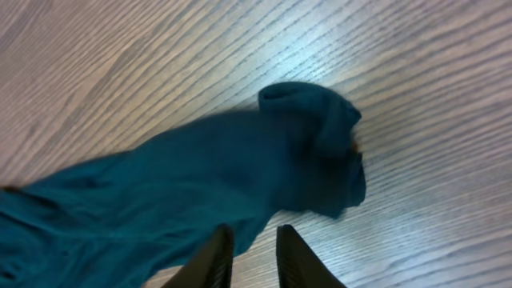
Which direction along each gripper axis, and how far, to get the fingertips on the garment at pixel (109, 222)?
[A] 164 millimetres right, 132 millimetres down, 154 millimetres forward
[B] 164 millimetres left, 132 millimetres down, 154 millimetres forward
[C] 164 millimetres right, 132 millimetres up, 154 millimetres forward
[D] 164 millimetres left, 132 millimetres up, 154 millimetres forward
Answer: [B] 164 millimetres left, 132 millimetres down, 154 millimetres forward
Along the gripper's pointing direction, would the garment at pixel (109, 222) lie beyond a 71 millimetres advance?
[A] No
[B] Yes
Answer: [B] Yes
